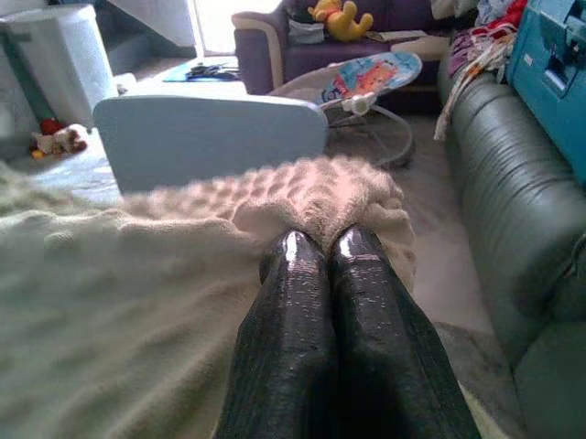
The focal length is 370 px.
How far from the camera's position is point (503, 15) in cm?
121.0

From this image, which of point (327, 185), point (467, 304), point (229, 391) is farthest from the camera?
point (467, 304)

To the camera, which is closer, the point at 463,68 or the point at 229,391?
the point at 229,391

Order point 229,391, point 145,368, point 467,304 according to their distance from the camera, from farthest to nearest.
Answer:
point 467,304 → point 145,368 → point 229,391

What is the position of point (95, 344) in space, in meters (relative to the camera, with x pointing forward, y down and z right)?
(0.102, 0.035, -0.055)

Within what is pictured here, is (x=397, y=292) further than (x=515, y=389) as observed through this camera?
No

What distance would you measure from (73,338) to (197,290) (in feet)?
0.122

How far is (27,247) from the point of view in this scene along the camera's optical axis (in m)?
0.118

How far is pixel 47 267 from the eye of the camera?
11.5 centimetres

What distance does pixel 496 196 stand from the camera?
812 mm

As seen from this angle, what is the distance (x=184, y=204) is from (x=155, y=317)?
0.064 metres

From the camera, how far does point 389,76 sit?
1484mm

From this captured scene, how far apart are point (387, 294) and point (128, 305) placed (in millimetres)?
79

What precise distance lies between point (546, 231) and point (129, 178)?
70.7 centimetres

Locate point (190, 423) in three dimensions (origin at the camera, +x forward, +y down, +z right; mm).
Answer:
(81, 45, -23)

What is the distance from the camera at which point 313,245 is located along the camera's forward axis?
8.3 cm

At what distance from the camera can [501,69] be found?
106.0 cm

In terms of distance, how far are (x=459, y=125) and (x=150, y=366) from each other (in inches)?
46.95

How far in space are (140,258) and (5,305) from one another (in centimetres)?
4.3

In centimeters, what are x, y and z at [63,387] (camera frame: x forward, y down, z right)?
(9.4, 4.3, -5.9)

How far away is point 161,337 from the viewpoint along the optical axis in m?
0.098

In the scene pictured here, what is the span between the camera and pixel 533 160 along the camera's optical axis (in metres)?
0.752

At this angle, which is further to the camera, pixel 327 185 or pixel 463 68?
pixel 463 68
